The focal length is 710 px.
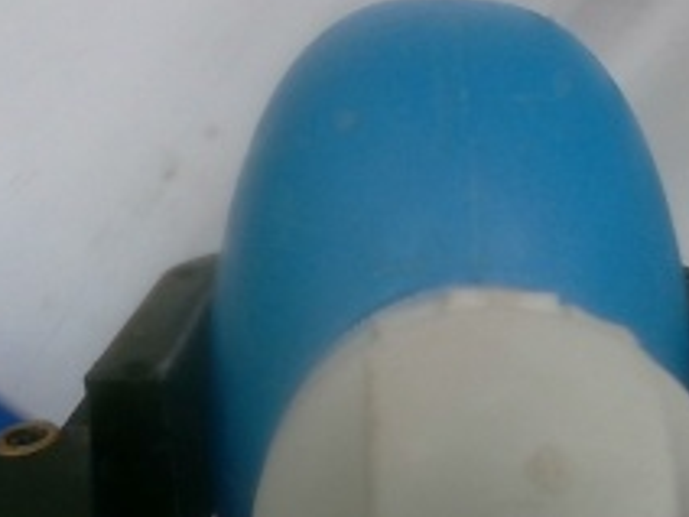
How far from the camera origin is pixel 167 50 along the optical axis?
37.2cm

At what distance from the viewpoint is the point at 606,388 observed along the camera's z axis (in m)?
0.06

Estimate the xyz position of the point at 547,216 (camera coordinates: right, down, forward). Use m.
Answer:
(0.021, -0.004, 0.072)

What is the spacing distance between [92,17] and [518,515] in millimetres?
380

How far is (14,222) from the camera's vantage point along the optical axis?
375 millimetres

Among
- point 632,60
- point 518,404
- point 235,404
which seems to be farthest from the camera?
point 632,60

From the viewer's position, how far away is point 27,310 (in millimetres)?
375

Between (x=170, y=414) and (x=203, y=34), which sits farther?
(x=203, y=34)

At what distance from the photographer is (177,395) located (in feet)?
0.25

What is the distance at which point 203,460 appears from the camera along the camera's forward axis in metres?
0.08

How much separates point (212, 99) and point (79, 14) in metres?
0.08

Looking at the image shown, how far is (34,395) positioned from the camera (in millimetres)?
376

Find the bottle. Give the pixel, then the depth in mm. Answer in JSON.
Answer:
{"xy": [453, 199], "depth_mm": 72}

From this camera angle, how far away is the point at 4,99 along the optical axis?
0.37m

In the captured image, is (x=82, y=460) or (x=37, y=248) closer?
(x=82, y=460)

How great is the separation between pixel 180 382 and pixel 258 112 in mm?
309

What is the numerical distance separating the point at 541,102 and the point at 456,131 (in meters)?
0.01

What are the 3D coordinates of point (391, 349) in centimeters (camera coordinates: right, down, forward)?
(0.4, 0.8, 5.9)
